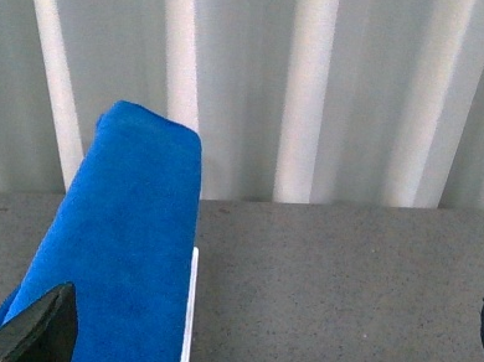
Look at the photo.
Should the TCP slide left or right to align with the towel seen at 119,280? Left
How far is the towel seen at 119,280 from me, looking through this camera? About 311 millimeters
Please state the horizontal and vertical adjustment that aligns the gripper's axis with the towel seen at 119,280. Left by 78 millimeters and down by 130 millimeters
